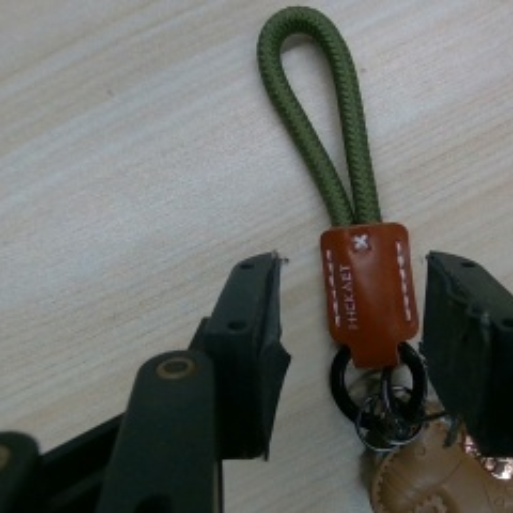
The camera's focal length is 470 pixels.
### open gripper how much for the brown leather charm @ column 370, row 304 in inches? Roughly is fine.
1 inch

